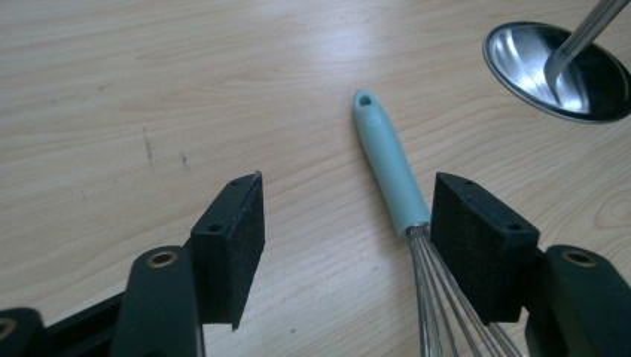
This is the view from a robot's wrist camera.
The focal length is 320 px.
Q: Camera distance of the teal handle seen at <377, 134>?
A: Around 221 millimeters.
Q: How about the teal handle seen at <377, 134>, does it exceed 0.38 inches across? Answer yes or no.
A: Yes.
